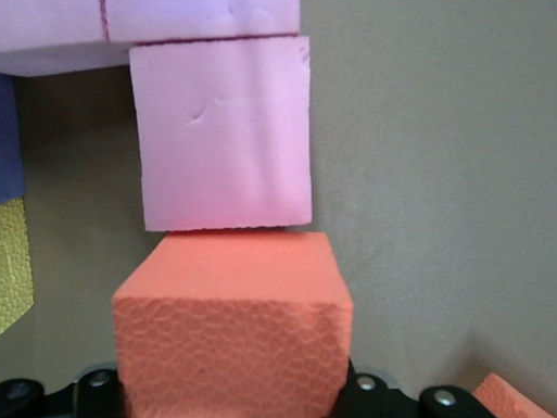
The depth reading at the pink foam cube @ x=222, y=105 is 13.8cm.
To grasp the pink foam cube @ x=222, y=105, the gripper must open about 5.6cm.
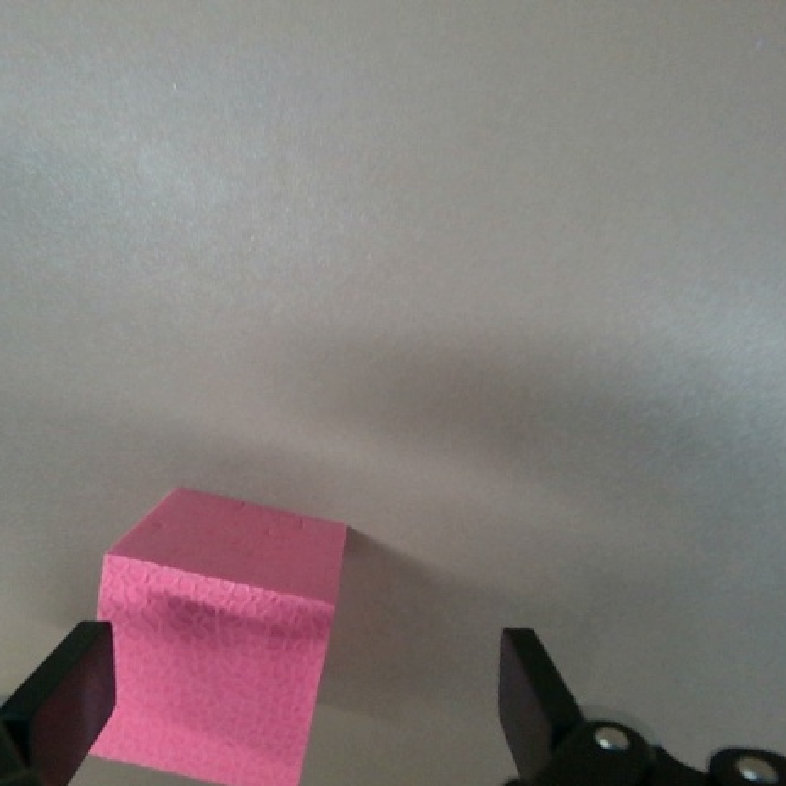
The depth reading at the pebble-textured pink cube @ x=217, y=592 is 16.6cm.
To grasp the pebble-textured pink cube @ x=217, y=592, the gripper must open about 5.9cm.
